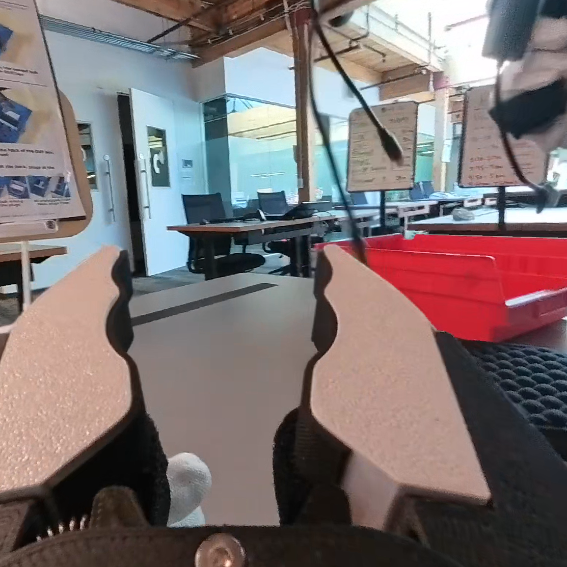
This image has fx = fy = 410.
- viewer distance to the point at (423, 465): 7 centimetres
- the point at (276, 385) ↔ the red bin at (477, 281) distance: 25 centimetres
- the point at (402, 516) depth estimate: 7 centimetres
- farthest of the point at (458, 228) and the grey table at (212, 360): the point at (458, 228)
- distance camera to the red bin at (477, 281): 48 centimetres
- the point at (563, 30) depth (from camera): 28 centimetres
